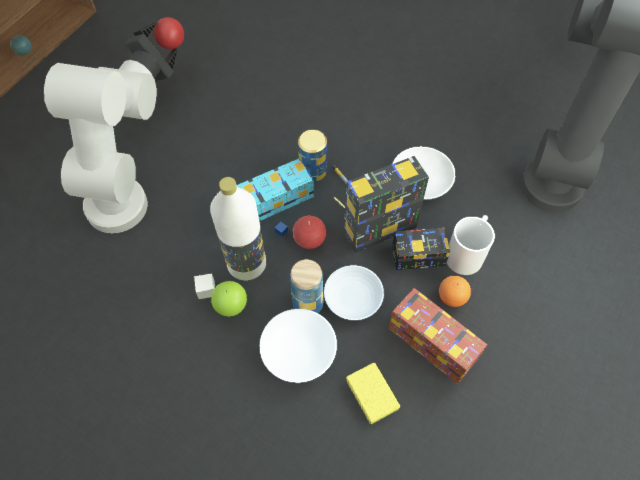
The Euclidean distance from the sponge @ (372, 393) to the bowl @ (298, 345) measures 0.18 metres.
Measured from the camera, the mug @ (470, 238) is 1.39 metres away.
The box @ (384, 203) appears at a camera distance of 1.27 metres.
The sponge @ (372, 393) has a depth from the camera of 1.22 metres.
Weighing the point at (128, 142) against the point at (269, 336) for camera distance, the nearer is the point at (269, 336).
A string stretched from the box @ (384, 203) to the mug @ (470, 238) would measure 0.25 metres.
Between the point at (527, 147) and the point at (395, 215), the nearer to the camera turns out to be the point at (395, 215).
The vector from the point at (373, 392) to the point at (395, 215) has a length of 0.37 metres.
